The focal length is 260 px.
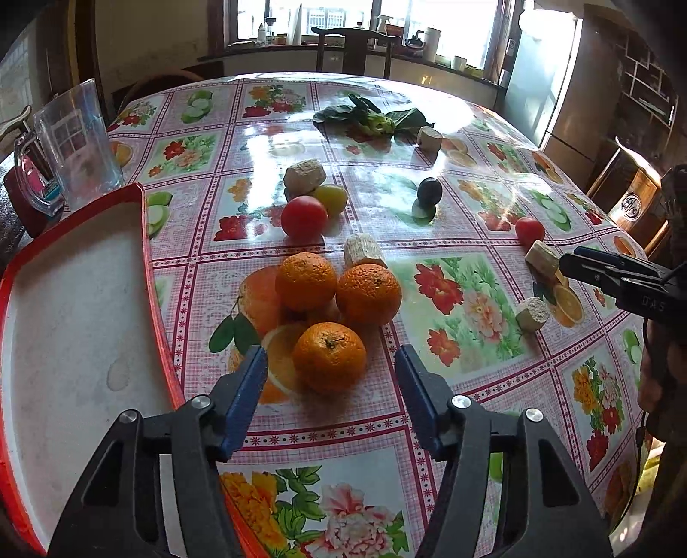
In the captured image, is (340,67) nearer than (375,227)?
No

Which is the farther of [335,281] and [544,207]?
[544,207]

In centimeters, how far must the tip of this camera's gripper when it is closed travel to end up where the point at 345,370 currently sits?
2.0

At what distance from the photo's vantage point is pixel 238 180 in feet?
0.78

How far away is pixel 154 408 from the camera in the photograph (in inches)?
4.25

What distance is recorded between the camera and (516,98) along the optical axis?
1029 mm

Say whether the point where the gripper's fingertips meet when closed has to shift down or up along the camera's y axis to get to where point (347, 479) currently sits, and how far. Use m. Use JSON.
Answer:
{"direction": "down", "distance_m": 0.059}

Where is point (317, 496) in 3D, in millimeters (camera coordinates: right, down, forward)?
(-6, 101, 94)

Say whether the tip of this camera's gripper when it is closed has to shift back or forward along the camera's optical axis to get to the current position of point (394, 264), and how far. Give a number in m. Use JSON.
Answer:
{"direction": "forward", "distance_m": 0.053}

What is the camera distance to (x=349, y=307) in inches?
5.44

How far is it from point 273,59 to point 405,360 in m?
1.61

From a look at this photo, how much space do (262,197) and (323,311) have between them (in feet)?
0.41

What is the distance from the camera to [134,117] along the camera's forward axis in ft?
0.88

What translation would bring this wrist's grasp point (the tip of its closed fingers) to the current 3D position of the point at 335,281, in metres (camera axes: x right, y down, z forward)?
(0.003, -0.035, 0.015)

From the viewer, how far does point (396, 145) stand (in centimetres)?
30.7

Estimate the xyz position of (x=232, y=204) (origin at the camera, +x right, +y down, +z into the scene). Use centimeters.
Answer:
(-8.5, -6.7, 21.4)

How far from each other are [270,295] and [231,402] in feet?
0.30

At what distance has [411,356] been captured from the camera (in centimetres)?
9.9

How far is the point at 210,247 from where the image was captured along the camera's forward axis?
18.1 centimetres

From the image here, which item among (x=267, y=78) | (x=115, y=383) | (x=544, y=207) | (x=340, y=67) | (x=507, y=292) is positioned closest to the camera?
(x=115, y=383)

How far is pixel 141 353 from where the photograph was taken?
0.12m

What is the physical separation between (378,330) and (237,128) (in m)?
0.32

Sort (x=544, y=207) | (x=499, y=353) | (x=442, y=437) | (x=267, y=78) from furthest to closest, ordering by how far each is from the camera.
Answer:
(x=267, y=78), (x=544, y=207), (x=499, y=353), (x=442, y=437)

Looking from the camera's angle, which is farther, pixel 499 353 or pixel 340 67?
pixel 340 67

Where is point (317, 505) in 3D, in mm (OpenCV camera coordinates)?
(-6, 105, 91)

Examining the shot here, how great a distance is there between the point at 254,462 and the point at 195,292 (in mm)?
110

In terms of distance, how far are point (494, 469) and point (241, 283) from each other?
195 mm
